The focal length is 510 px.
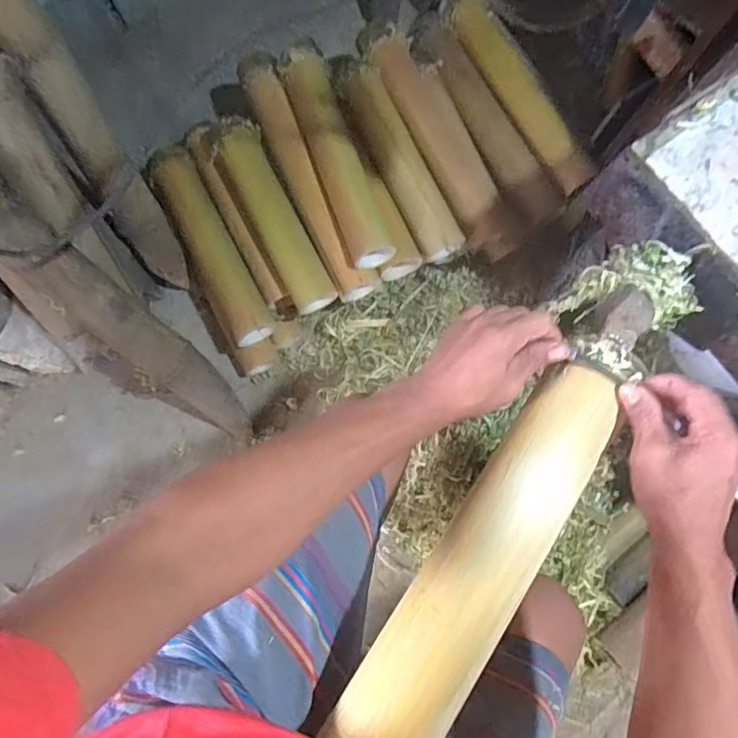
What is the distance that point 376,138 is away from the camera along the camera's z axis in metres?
0.828

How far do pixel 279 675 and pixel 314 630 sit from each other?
4.3 centimetres

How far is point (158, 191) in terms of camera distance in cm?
83.5

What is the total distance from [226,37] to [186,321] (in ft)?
2.048

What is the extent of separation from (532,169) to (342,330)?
17.28 inches

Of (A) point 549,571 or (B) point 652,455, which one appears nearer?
(B) point 652,455

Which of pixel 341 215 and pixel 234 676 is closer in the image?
pixel 234 676

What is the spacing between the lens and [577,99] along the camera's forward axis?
3.197 ft

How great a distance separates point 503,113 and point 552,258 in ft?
0.899

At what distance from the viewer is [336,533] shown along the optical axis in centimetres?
48.9

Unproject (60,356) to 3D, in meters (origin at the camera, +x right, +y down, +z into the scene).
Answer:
(-0.498, -0.020, 0.828)

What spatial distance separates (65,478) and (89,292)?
377 millimetres

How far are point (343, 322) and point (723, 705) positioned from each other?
2.310 feet

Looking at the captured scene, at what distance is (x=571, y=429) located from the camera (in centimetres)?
43.0

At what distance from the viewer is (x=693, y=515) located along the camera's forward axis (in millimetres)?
369

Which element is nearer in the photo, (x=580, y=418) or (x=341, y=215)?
(x=580, y=418)

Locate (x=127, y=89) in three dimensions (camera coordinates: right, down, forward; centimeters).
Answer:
(-50.2, -58.2, 106.5)

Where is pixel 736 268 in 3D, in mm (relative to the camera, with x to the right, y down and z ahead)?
(338, -92, 471)

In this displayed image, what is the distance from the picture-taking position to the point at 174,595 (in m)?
0.279

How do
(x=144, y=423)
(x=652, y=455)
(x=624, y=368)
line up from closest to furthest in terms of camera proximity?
(x=652, y=455) < (x=624, y=368) < (x=144, y=423)

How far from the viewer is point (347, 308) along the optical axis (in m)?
0.897

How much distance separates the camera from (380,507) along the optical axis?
21.80 inches

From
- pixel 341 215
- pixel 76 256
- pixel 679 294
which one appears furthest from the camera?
pixel 341 215
